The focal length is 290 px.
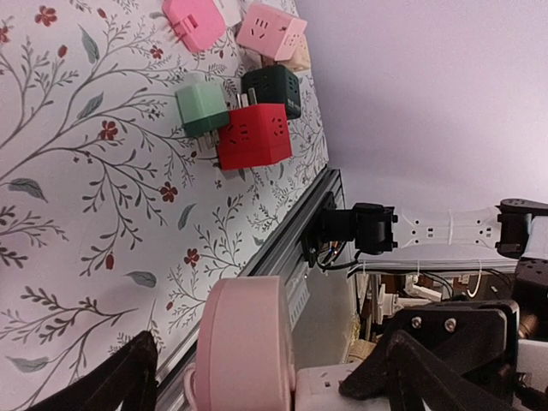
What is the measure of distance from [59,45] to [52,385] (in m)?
0.218

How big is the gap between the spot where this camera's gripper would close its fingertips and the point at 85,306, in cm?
13.8

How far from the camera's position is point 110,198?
182 millimetres

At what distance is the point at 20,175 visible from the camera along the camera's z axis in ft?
0.403

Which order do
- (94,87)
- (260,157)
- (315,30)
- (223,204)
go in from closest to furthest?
(94,87)
(260,157)
(223,204)
(315,30)

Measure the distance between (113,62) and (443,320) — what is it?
266 millimetres

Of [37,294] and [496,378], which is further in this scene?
[37,294]

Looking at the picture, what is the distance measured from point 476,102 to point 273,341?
2.258 feet

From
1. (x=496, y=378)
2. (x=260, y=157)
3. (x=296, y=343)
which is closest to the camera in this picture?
(x=496, y=378)

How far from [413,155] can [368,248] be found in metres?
0.293

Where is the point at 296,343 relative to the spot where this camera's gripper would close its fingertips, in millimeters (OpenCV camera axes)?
(42, 188, 361)

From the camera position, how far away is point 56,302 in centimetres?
13.7

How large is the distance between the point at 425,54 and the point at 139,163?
2.019ft

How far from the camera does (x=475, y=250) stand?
65.3 cm

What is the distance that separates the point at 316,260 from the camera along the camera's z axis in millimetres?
525

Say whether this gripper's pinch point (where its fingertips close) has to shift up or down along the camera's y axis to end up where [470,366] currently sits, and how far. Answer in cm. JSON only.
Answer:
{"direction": "down", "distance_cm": 1.7}

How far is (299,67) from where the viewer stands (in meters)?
0.385

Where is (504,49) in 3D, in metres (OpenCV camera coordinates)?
(0.511, -0.334, 0.437)

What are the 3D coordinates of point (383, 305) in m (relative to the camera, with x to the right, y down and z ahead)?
(0.546, 0.507, 1.296)

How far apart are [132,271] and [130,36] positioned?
0.184 m

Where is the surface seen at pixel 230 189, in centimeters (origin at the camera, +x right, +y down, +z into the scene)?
(-4.4, -1.3, 31.4)

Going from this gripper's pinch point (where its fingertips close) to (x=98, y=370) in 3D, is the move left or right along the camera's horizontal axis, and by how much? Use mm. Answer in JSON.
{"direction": "left", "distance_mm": 49}

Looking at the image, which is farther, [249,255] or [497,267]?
[497,267]

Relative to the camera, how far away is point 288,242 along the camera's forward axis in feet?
1.445

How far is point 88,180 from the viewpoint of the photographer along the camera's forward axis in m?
0.166

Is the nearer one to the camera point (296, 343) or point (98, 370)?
point (98, 370)

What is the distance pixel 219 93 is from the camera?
0.835 ft
